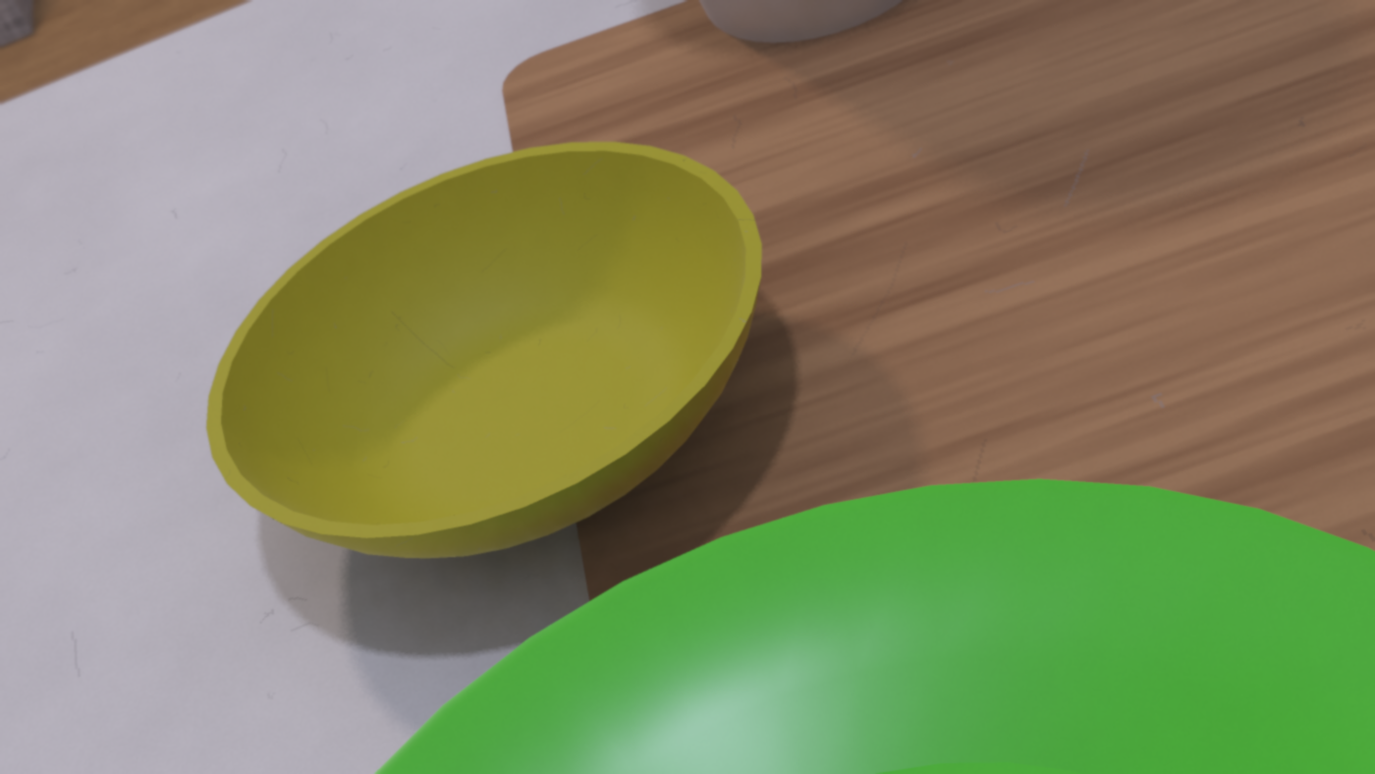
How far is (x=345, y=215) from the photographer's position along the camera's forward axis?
494 millimetres

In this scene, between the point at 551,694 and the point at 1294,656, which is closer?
the point at 1294,656

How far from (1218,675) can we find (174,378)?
252mm

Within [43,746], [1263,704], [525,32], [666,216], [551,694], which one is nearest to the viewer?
[1263,704]

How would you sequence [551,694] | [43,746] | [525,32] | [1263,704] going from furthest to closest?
[525,32]
[43,746]
[551,694]
[1263,704]

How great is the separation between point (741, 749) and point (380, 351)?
140 millimetres

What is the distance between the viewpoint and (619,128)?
484 millimetres

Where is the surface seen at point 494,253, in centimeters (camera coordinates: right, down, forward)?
(-4.0, -2.8, 43.5)

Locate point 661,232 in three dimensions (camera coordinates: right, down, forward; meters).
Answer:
(-0.005, -0.031, 0.419)

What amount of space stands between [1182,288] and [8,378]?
0.267 metres

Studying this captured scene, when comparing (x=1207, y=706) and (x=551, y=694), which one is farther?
(x=551, y=694)

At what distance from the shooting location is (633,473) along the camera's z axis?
36.1cm

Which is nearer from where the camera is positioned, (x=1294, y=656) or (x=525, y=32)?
(x=1294, y=656)

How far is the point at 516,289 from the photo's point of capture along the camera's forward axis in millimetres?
434

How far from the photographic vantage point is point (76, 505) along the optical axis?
0.440 metres

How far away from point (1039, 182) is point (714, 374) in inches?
3.85

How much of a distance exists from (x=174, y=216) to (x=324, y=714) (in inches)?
7.35

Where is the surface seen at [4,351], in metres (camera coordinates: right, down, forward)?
(-0.160, -0.008, 0.494)

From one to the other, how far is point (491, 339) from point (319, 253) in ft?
0.127

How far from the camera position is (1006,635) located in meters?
0.322

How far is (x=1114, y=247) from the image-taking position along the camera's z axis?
400mm

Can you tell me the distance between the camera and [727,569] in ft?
1.116

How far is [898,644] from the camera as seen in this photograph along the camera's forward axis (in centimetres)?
32.7
